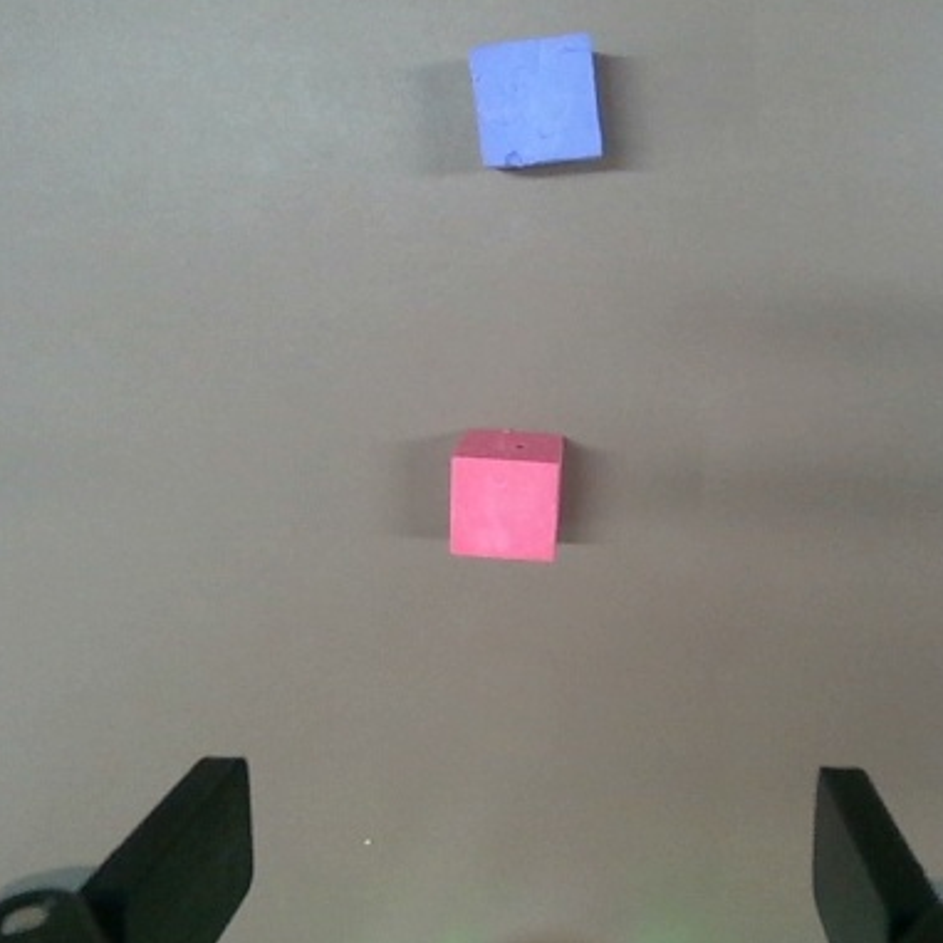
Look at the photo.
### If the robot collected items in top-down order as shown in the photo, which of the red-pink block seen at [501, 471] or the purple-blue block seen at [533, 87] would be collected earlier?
The purple-blue block.

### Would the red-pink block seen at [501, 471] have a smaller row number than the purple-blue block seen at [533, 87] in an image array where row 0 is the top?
No.

